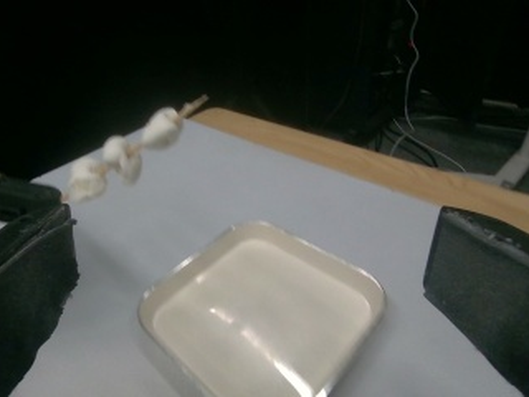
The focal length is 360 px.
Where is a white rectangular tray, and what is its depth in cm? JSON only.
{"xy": [260, 315], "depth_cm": 28.2}
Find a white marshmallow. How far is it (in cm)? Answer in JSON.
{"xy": [162, 128], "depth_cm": 17.7}
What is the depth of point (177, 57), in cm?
126.1
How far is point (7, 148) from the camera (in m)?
0.916
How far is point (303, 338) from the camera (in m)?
0.261
